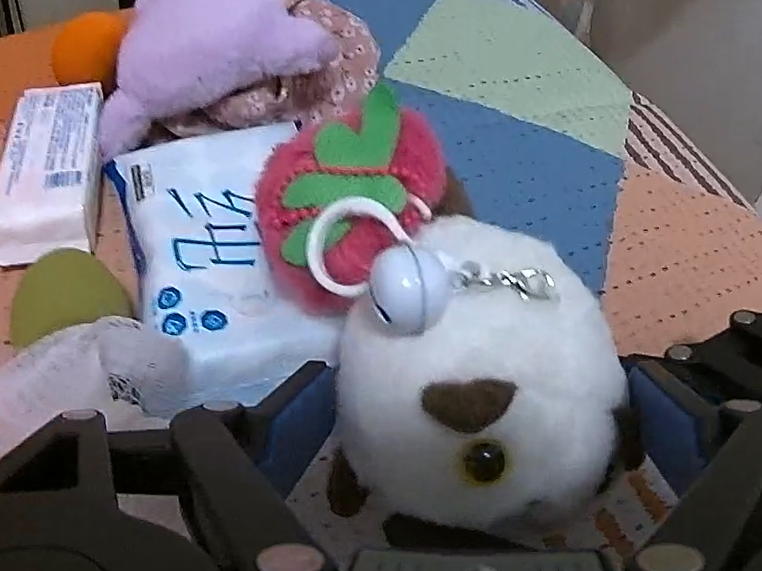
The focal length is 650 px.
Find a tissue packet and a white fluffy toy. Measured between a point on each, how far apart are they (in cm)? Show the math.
Tissue packet: pixel (187, 193), depth ≈ 21.1 cm
White fluffy toy: pixel (480, 374), depth ≈ 13.3 cm
Difference in the image plane ≈ 11.0 cm
Depth difference = 21.1 - 13.3 = 7.8 cm
Straight-line distance = √(difference in the image plane² + depth difference²) = √(11.0² + 7.8²) = 13.5 cm
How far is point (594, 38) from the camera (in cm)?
120.5
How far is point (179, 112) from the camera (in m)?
0.239
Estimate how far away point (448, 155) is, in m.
0.273
